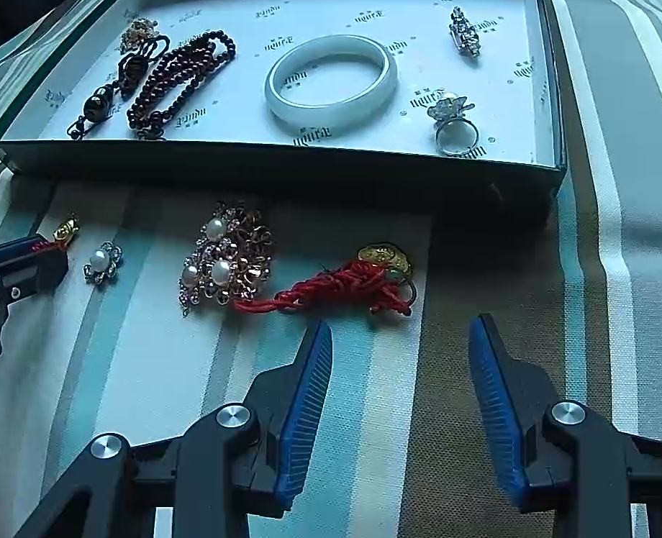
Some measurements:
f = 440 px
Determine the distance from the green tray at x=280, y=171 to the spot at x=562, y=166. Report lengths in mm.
102 mm.
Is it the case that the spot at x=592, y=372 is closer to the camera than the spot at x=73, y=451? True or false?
True.
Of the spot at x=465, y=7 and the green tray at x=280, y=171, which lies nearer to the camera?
The green tray at x=280, y=171.
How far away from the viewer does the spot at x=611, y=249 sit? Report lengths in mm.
145 mm.
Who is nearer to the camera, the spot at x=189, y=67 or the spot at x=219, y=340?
The spot at x=219, y=340.
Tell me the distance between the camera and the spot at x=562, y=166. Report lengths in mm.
127 mm.
